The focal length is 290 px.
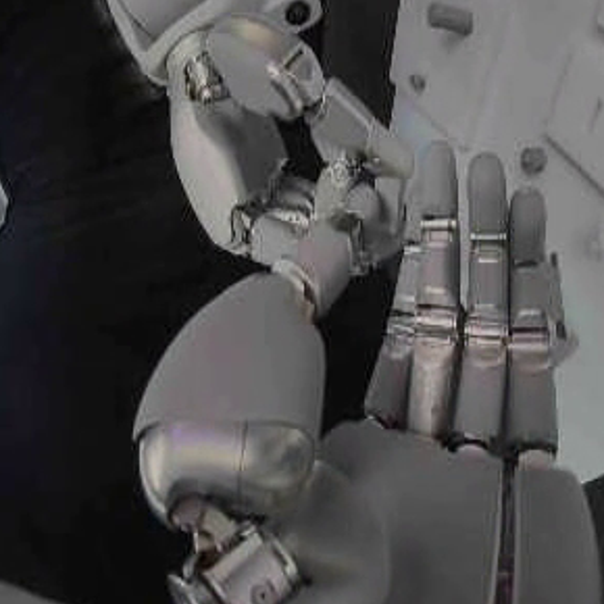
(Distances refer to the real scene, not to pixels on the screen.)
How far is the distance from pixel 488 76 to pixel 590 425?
0.724 feet

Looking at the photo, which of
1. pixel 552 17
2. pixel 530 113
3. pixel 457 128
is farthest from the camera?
pixel 457 128

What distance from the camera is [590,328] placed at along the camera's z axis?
118 millimetres

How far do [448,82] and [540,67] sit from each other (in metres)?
0.090

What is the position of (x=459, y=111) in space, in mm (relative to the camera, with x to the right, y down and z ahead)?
(128, -127, 190)

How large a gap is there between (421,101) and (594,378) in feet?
0.813

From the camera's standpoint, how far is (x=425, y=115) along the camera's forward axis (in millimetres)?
250

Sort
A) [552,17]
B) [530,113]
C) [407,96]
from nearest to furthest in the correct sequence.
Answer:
1. [552,17]
2. [530,113]
3. [407,96]

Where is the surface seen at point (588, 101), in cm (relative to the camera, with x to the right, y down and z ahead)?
(15.4, -8.6, 8.5)

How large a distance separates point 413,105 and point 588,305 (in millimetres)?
243

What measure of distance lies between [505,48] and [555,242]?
11.8 centimetres

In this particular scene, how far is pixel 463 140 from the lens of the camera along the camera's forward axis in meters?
0.198

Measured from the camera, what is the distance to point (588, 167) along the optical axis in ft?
0.321

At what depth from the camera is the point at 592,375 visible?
119 mm

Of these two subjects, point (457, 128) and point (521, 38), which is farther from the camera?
point (457, 128)

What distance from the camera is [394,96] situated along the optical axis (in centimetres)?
31.0

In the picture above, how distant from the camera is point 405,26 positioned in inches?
8.87

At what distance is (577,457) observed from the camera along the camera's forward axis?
13.3 cm

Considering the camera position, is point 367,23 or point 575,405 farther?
point 367,23

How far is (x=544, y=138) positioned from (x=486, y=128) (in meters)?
0.057

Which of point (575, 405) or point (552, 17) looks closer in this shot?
point (552, 17)

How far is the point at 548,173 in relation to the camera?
0.130 metres

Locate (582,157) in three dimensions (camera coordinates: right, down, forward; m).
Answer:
(0.156, -0.063, 0.100)
